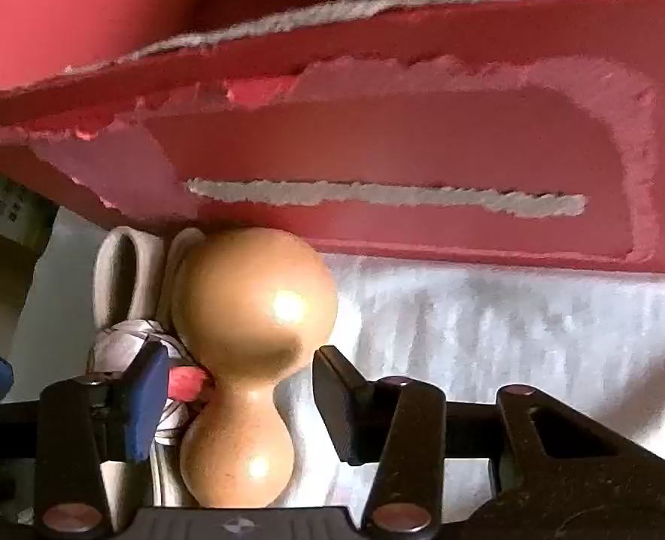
How much more distant than the surface at [280, 390] is the surface at [117, 222], in mm? Leave out the unit. 37
How much more distant than the surface at [547, 107] is the surface at [553, 310], in mm? Leave out the unit. 84
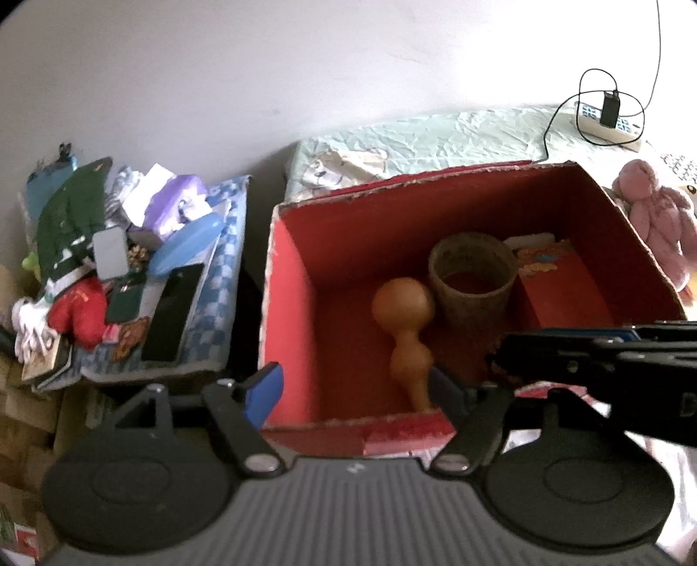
How much more distant than the surface at [448, 376] is the surface at [607, 115], in mm? Leave out the unit. 303
How much more distant than the surface at [155, 443] is the surface at [154, 261], in mm? Leave out the unit. 399
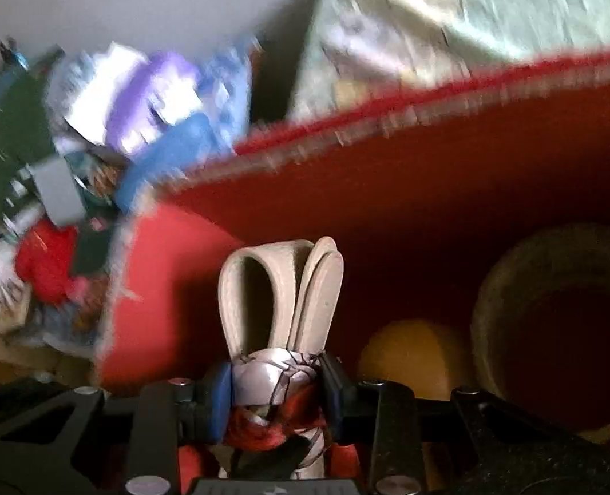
How much more distant than the surface at [601, 251] is the surface at [18, 179], in mm? Leave out the unit. 375
How much more distant than the surface at [344, 415] is the surface at [528, 329], in mm? Leave out the unit. 85
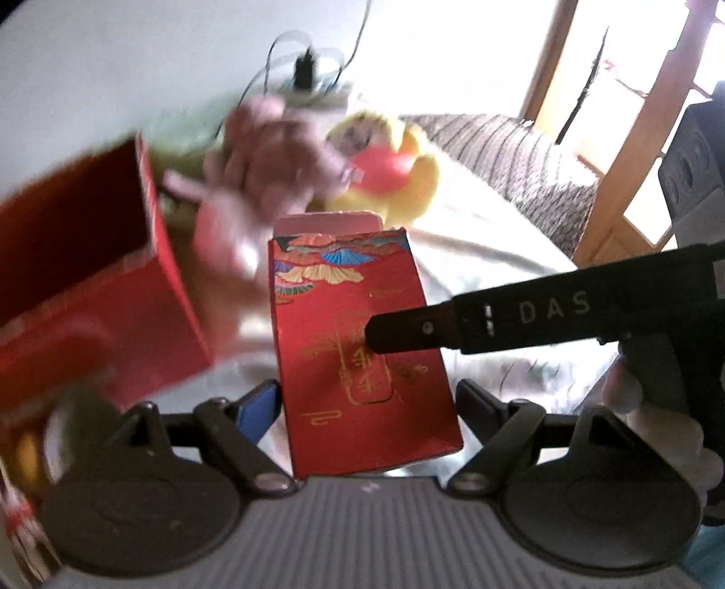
How much more distant than the surface at [248, 458] is the surface at [260, 415], in mm? Leave out the unit. 48
How much more distant than the surface at [335, 485] is the surface at [418, 50], in mm? Leave out the unit. 673
